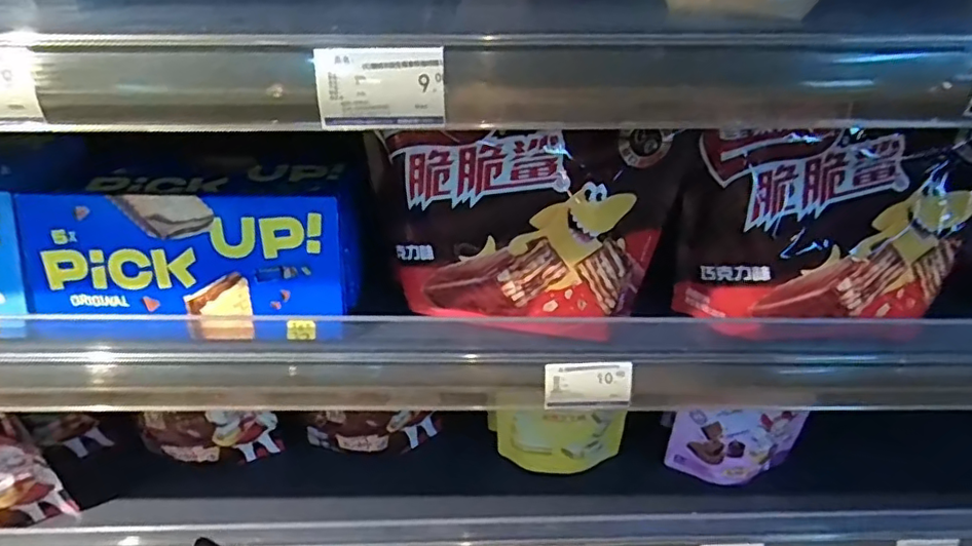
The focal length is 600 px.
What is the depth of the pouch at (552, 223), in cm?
43.4
